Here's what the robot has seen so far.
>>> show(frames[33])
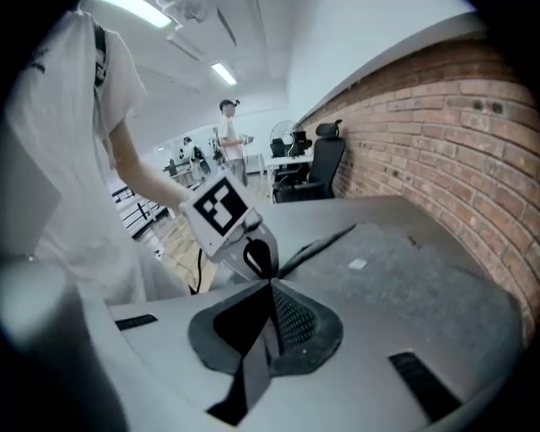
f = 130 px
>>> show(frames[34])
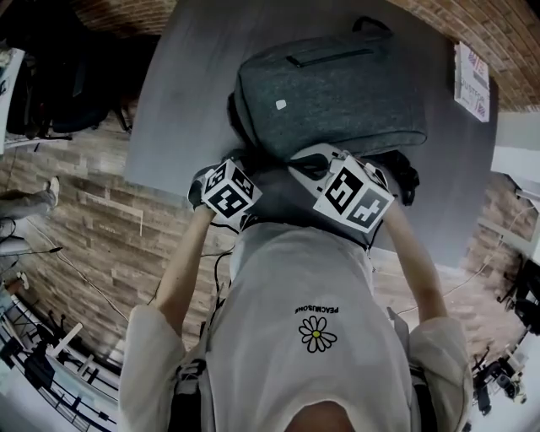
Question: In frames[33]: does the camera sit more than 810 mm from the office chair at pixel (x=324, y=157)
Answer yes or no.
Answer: yes

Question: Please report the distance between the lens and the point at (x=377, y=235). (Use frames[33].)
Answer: 305 mm

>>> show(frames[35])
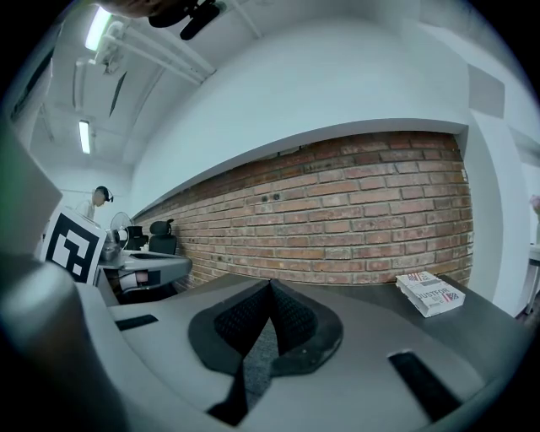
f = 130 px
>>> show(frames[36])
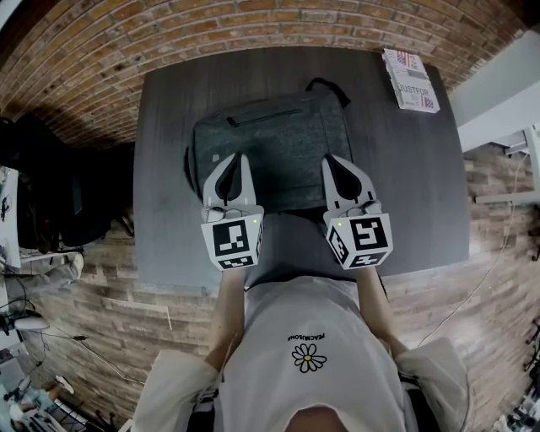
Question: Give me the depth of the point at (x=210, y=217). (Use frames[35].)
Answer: 878 mm

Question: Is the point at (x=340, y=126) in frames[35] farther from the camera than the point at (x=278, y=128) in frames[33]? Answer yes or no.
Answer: no

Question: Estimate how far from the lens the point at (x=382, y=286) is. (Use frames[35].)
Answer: 391 mm

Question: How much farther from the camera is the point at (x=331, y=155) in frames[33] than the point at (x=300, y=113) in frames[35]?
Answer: 536 mm

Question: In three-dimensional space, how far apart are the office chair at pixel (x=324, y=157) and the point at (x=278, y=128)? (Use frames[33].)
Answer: 2792 mm

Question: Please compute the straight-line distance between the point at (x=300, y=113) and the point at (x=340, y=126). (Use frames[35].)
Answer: 185 mm

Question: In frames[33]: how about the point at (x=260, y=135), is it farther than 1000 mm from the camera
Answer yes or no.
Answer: yes

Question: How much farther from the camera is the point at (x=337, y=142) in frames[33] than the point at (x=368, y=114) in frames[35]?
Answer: 575 mm

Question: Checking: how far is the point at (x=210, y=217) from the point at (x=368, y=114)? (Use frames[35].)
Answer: 1047 mm

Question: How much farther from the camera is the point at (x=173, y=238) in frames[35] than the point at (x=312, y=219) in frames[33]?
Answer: 528 mm

